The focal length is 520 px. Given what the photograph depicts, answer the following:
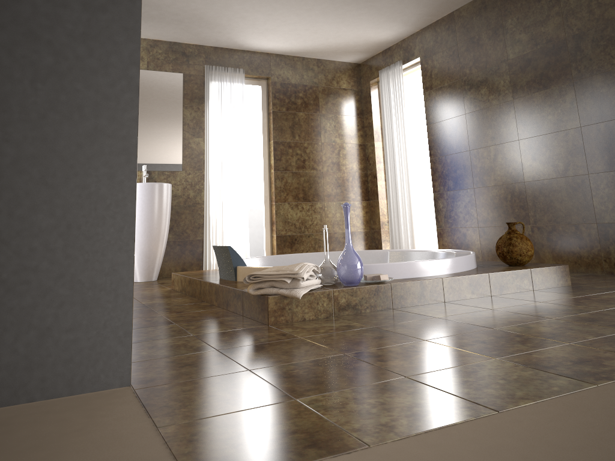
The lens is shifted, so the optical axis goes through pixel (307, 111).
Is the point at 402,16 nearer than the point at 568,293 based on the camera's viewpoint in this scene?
No

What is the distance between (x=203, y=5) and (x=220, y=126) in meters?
1.48

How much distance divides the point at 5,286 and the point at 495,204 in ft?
13.4

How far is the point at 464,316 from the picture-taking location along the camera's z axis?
230 centimetres

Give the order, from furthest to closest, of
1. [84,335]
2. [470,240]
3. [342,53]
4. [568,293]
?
[342,53] > [470,240] > [568,293] > [84,335]

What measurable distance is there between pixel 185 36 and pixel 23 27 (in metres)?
4.14

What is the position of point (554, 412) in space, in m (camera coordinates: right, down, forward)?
(0.54, 0.65, 1.12)

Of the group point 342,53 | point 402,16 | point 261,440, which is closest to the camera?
point 261,440

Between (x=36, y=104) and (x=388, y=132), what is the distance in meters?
4.88

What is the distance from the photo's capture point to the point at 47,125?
152 cm

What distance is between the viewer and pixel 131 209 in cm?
157

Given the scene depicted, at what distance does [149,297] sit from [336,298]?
169 centimetres

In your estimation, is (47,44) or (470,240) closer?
(47,44)

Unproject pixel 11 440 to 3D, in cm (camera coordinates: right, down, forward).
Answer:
(-63, 70, 110)

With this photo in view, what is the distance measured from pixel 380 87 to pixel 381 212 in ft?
4.90

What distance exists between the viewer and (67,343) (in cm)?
142

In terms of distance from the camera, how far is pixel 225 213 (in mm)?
5540

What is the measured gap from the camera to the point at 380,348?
1773 millimetres

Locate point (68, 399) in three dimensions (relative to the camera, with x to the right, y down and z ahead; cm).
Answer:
(-63, 76, 137)

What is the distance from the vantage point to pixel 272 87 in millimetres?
6168

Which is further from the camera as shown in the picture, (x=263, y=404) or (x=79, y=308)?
(x=79, y=308)

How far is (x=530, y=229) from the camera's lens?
427 cm

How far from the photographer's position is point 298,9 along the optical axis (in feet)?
16.6
